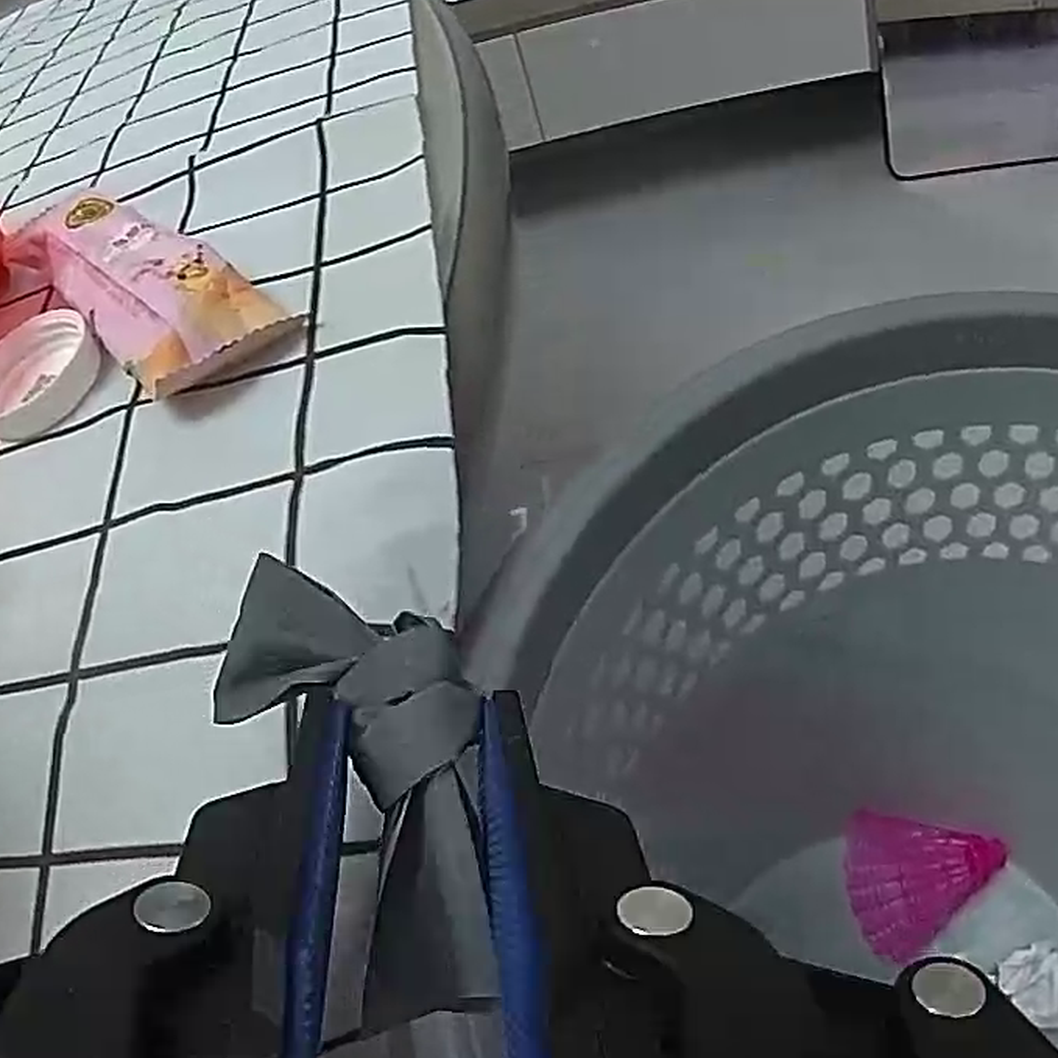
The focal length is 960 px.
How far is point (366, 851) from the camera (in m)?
0.125
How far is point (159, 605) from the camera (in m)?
0.182
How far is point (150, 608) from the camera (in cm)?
18.2
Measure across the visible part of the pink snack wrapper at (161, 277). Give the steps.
Real size ≈ 3.6 cm
Edge pixels: (108, 351), (191, 238)
Size in pixels = √((191 − 108)² + (351 − 238)²) = 140 px
